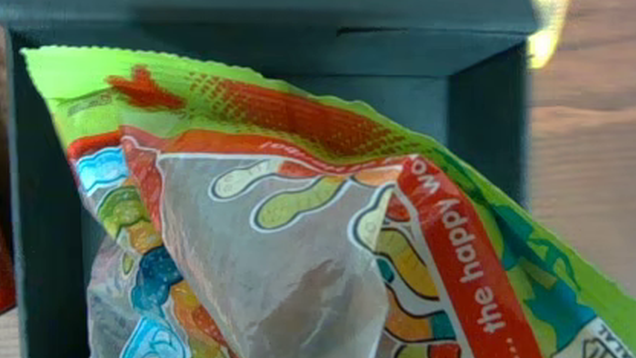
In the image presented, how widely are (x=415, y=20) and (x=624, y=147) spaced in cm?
17.8

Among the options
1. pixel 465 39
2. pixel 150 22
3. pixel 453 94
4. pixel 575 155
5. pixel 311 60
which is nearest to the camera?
pixel 150 22

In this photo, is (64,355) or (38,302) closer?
(38,302)

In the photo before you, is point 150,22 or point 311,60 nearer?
point 150,22

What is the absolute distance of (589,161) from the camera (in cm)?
28.9

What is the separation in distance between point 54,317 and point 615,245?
29.9 cm

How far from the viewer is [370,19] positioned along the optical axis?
188mm

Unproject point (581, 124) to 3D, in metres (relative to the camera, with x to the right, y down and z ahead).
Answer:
(0.147, -0.030, 0.287)

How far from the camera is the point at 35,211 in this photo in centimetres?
18.7

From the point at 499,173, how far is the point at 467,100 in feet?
0.152

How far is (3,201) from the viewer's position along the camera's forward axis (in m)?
0.236

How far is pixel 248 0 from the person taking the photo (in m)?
0.183

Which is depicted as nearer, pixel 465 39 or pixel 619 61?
pixel 465 39

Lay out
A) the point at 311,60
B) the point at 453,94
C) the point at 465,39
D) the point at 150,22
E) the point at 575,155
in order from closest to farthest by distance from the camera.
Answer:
1. the point at 150,22
2. the point at 465,39
3. the point at 311,60
4. the point at 453,94
5. the point at 575,155

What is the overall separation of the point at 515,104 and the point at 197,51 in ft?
0.435

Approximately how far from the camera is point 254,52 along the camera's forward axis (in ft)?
0.715

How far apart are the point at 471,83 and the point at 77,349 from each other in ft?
0.740

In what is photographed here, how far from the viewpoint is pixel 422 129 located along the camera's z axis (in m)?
0.269

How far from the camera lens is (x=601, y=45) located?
0.288 m

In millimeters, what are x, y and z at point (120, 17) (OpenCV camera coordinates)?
(-71, -57, 175)

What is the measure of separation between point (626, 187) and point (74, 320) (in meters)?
0.305

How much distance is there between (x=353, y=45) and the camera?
210 mm

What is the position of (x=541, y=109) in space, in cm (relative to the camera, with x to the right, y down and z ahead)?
(12.3, -3.8, 28.3)
